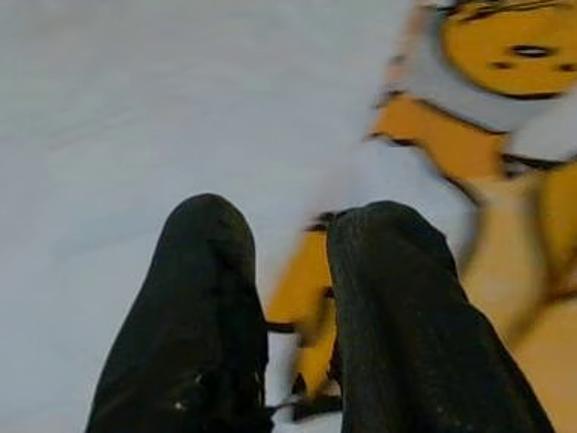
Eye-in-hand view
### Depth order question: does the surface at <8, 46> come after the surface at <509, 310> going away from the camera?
Yes.

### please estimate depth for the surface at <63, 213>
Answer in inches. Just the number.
13.9

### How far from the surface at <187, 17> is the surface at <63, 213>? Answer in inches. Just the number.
10.0

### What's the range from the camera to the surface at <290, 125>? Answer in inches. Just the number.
15.3

